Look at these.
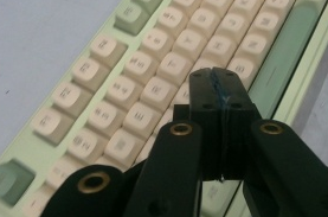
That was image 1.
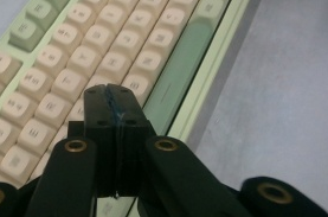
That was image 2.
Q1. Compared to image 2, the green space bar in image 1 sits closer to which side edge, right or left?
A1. right

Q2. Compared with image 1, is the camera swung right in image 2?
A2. yes

